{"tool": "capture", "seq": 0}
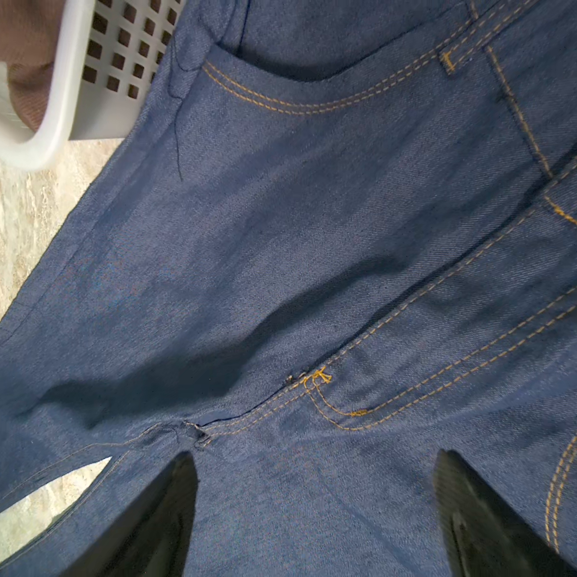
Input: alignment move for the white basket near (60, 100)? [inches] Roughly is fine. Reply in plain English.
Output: Aiming the tool tip at the white basket near (60, 100) without moving forward requires 4 inches to the left and 4 inches up.
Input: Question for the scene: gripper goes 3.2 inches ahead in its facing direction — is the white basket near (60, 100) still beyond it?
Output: yep
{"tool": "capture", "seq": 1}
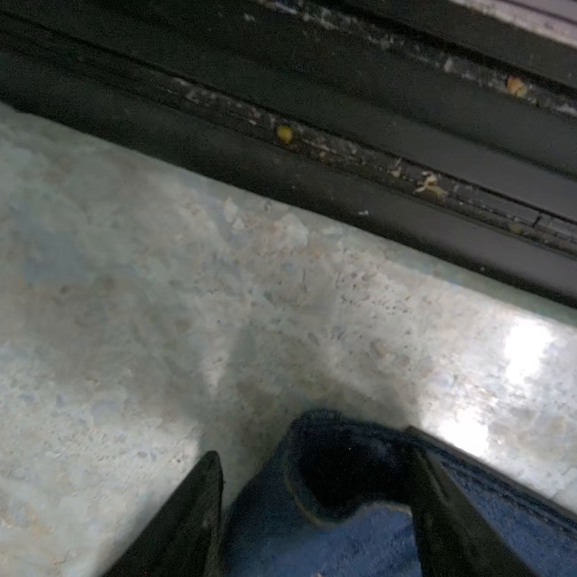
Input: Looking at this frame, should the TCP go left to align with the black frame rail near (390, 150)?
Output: nope
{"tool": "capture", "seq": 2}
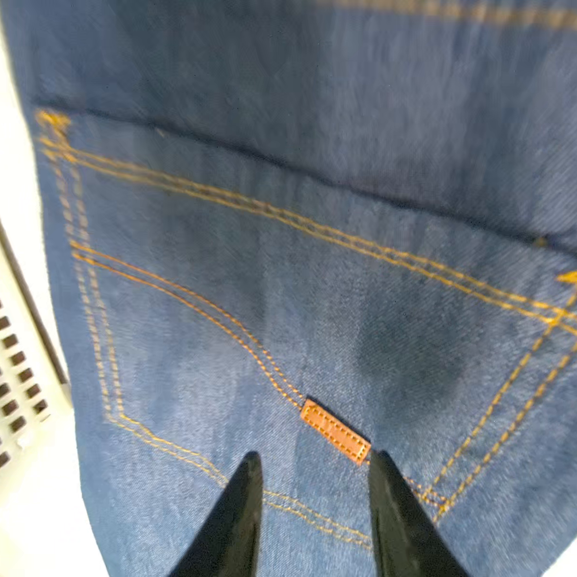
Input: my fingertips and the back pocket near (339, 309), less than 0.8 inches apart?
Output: nope
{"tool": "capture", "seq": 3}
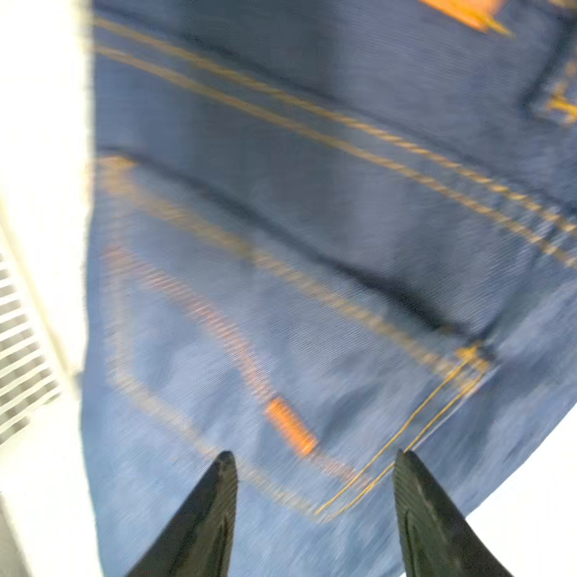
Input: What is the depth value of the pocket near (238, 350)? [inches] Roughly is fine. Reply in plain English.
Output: In this image, the depth of the pocket near (238, 350) is roughly 7 inches.
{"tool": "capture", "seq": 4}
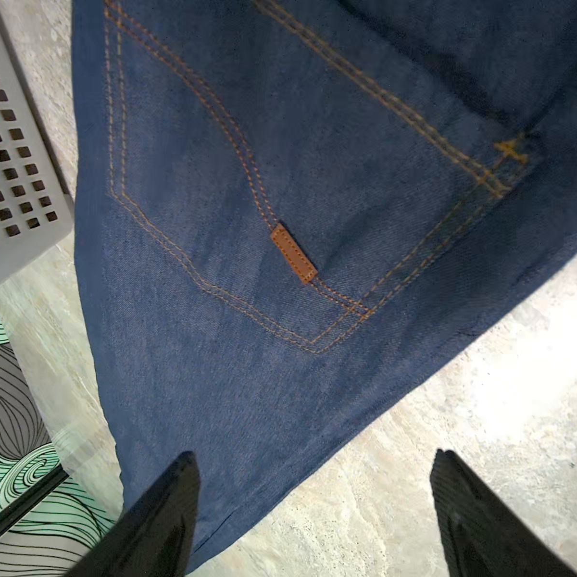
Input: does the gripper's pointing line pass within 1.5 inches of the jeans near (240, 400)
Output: nope
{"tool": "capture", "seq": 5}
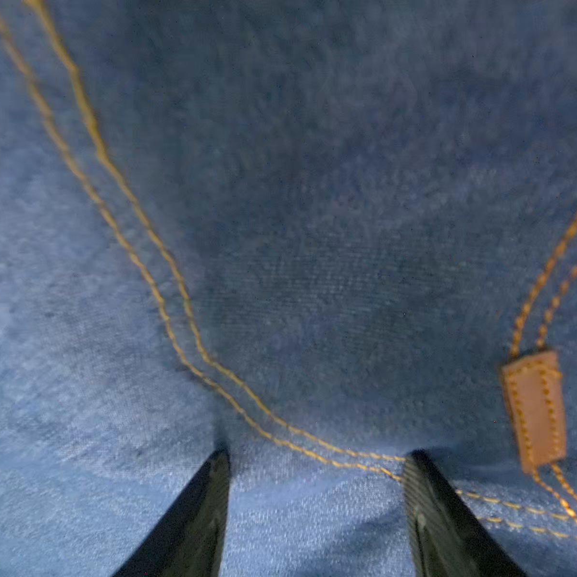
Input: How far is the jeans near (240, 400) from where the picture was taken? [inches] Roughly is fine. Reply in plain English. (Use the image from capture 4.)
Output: By my estimate, the jeans near (240, 400) are 9 inches from the camera.
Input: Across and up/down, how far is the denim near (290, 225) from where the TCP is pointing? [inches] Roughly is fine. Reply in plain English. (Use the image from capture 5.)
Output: The end effector points straight at the denim near (290, 225) after shifting 0 inches to the left and 3 inches up.
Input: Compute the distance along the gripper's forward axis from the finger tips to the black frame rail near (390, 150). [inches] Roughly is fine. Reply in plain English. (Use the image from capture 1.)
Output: The forward distance from the fingertips along the approach axis to the black frame rail near (390, 150) is 1 inch.
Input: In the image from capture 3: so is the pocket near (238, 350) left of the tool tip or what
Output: yep
